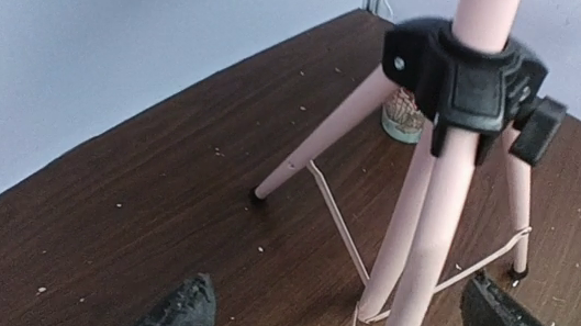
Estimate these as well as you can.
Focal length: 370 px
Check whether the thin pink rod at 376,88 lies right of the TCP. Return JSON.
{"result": true}
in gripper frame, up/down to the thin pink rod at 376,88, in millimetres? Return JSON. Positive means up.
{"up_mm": 23}
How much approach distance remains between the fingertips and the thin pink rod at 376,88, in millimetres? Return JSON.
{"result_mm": 98}
